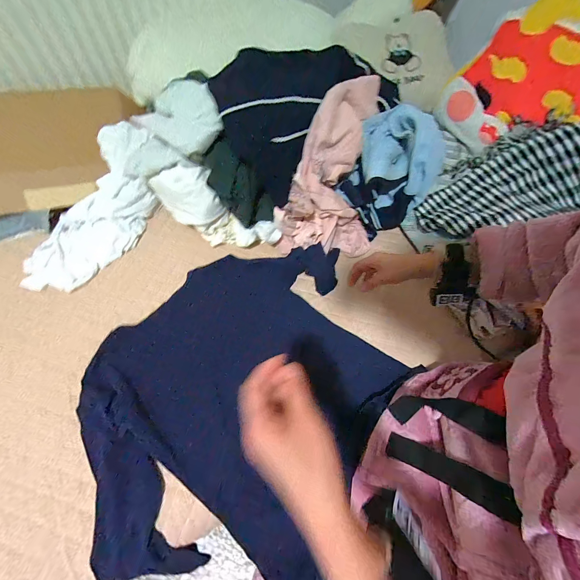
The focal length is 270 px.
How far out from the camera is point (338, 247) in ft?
2.042

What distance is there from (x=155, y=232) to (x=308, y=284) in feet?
1.286

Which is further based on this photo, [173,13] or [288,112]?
[173,13]

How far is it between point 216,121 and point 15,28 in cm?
63.6

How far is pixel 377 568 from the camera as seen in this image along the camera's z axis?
0.175m

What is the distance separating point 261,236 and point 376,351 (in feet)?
1.100

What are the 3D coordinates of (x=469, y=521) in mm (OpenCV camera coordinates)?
(192, 247, 293)

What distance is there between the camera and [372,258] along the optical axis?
0.493 meters

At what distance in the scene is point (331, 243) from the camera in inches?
24.33

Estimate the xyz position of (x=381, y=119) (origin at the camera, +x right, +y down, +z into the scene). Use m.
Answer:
(0.189, -0.351, 0.566)

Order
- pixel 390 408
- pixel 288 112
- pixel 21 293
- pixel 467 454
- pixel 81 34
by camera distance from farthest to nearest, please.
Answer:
pixel 81 34
pixel 21 293
pixel 288 112
pixel 390 408
pixel 467 454

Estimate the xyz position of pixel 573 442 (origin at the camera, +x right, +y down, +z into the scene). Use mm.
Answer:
(210, 112, 203)

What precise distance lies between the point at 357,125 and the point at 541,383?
55.7cm

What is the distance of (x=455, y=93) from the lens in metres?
0.654

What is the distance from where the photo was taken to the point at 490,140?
569 millimetres

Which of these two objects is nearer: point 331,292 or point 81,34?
point 331,292

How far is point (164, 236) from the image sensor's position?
0.661 m

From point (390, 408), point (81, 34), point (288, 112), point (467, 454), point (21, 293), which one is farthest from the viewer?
point (81, 34)

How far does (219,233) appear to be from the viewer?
0.637m

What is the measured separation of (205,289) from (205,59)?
0.915 metres

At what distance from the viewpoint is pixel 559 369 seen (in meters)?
0.228

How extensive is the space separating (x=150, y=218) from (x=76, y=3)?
54.3 cm

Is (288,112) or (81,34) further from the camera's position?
(81,34)
